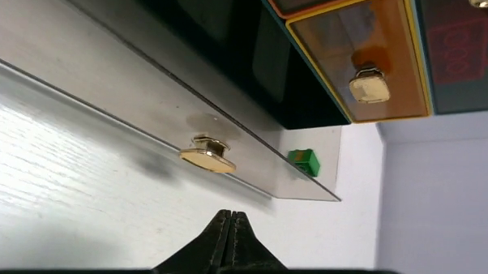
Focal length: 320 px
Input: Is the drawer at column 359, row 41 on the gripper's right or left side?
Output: right
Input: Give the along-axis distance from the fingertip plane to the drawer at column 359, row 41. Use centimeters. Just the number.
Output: 13.2
